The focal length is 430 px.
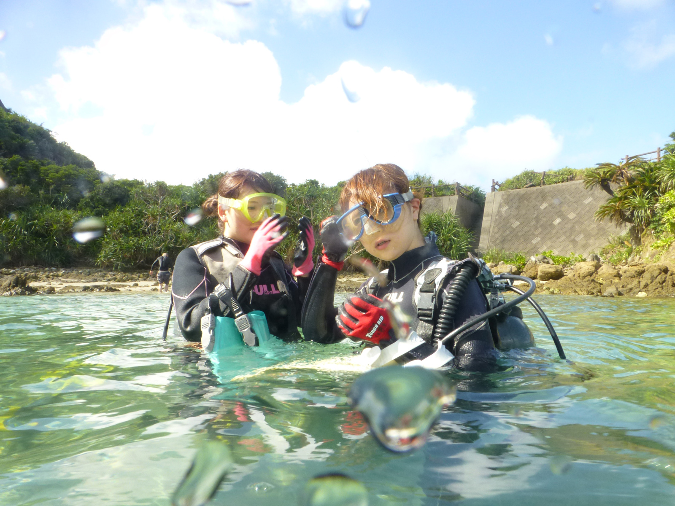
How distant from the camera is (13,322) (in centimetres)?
490

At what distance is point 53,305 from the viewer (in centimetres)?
726

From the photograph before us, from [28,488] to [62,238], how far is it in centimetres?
1882

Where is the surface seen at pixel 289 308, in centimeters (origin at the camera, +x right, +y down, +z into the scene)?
(-34, 40, 307)

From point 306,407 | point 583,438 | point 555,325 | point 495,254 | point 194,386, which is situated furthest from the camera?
point 495,254

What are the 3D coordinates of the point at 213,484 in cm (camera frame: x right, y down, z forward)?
(-29, 54, 101)

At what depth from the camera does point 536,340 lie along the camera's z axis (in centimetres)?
377

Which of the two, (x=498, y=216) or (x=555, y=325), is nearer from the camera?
(x=555, y=325)

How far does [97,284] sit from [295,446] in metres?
12.7

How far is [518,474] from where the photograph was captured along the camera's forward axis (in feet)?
3.67

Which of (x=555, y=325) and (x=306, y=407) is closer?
(x=306, y=407)

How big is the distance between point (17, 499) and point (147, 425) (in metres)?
0.51

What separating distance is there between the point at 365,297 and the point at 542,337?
2.67m

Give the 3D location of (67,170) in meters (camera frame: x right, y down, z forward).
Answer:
(-13.61, -4.18, 21.73)

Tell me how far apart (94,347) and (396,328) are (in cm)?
257

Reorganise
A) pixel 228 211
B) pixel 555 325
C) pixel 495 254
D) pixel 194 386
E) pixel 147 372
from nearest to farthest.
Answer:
pixel 194 386
pixel 147 372
pixel 228 211
pixel 555 325
pixel 495 254

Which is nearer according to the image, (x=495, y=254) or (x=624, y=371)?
(x=624, y=371)

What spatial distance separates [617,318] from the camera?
5.48 meters

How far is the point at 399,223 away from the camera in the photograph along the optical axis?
7.48ft

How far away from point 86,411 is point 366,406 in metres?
1.40

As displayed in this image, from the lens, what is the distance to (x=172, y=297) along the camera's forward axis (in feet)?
9.66

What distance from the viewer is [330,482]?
0.99 meters

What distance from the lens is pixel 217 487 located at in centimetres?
101
